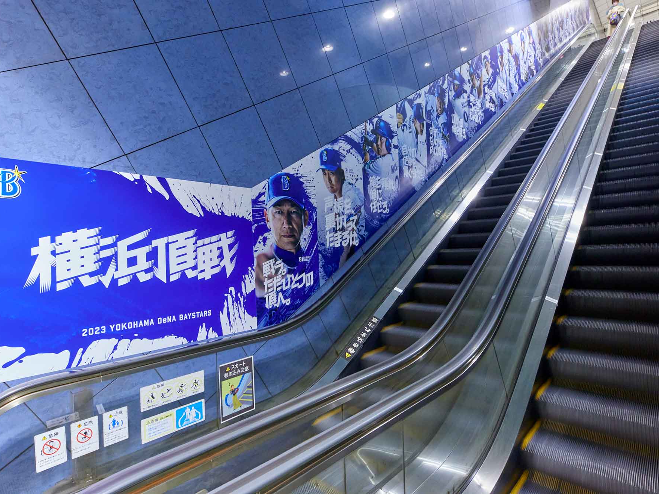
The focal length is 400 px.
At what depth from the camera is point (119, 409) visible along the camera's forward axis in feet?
8.74

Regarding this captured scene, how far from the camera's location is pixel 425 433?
71.8 inches

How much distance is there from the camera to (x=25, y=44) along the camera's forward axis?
2623 millimetres

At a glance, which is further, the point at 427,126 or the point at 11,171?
the point at 427,126

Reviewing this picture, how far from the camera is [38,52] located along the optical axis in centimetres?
268

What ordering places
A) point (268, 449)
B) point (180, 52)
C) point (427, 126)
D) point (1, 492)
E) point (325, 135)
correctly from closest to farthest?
1. point (268, 449)
2. point (1, 492)
3. point (180, 52)
4. point (325, 135)
5. point (427, 126)

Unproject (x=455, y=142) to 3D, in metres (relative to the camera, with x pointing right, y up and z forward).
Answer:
(2.15, 1.79, 6.93)

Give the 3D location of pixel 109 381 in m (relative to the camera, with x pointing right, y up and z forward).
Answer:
(-1.43, -0.88, 2.61)

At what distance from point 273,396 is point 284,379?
192mm

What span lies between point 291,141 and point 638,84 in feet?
23.0

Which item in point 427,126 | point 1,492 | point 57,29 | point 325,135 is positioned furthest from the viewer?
point 427,126

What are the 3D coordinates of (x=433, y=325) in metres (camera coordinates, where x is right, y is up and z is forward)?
(0.69, -0.52, 2.68)

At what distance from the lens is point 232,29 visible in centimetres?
383

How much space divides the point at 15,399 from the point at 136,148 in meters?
1.86

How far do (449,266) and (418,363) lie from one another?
85.1 inches

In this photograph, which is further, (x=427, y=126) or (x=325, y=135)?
(x=427, y=126)

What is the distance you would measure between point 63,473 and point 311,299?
8.37ft

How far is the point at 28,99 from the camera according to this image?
263 cm

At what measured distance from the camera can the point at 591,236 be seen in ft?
11.8

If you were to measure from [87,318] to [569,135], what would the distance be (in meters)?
5.31

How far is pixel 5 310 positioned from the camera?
2.39 metres

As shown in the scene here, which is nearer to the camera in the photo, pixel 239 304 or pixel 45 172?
pixel 45 172

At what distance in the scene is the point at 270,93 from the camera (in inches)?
162
